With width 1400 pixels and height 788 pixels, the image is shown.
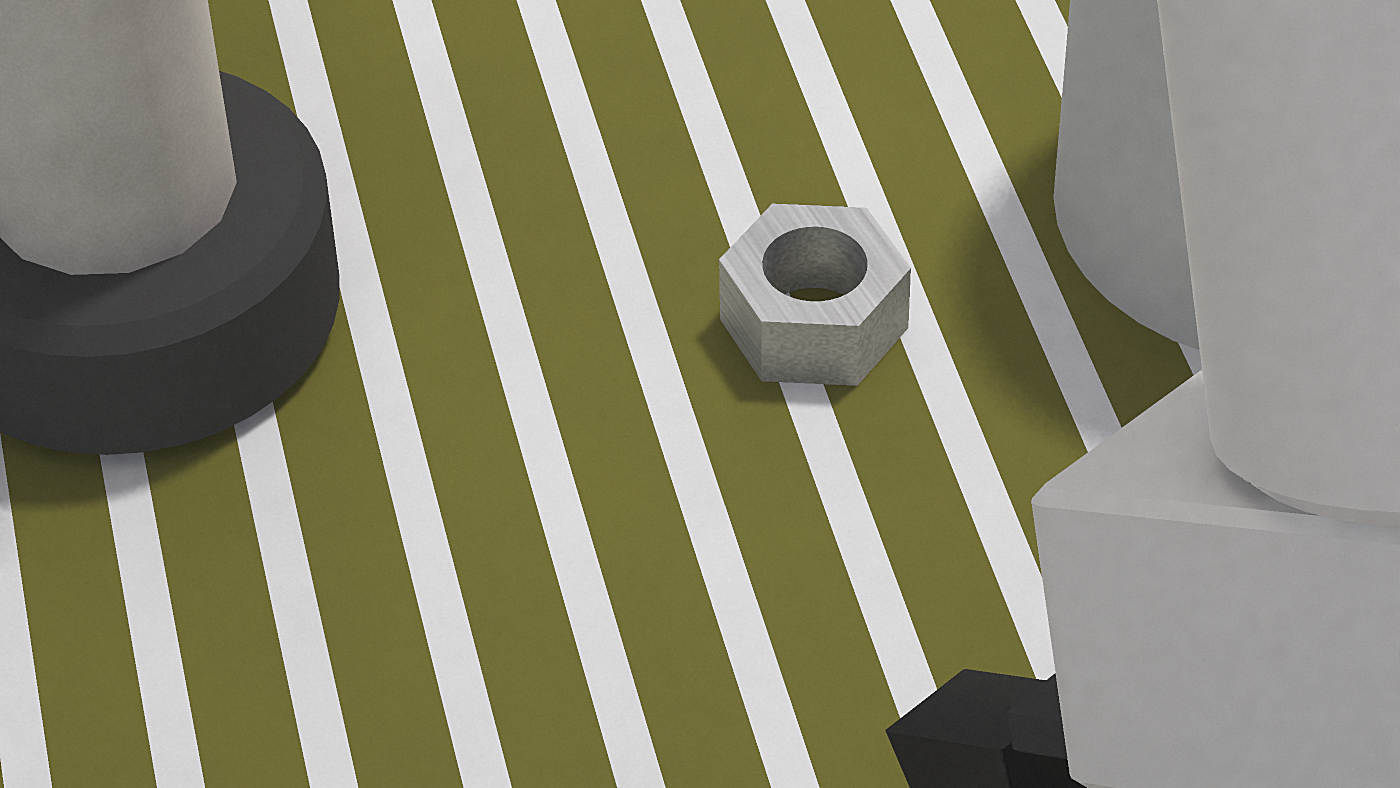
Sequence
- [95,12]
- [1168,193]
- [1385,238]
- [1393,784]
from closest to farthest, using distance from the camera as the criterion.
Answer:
[1385,238] → [1393,784] → [95,12] → [1168,193]

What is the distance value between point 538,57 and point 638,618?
0.507 ft

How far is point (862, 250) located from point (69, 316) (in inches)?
5.97

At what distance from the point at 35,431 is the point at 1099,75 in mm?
211

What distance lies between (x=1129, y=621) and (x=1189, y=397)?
0.114ft

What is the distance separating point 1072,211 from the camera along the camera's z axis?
0.674 meters

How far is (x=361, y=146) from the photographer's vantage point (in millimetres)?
707

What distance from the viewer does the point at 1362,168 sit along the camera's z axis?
0.340m

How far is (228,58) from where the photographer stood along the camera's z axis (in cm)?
72.6

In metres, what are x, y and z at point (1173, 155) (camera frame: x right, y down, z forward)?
(0.088, -0.044, 0.633)

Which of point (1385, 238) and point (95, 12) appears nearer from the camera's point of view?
point (1385, 238)

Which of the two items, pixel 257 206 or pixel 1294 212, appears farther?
pixel 257 206

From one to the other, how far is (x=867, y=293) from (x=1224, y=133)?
0.302m

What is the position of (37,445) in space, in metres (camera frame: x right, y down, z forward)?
(-0.125, 0.010, 0.646)

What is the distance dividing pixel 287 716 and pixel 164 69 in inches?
4.61

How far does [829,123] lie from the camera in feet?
2.327

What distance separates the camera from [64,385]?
0.631 m

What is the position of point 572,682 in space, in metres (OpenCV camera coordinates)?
(-0.023, 0.052, 0.611)

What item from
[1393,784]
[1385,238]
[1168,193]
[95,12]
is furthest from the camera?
[1168,193]

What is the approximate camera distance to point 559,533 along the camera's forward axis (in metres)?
0.635

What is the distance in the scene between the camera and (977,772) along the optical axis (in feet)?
1.397

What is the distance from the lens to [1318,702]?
0.369m
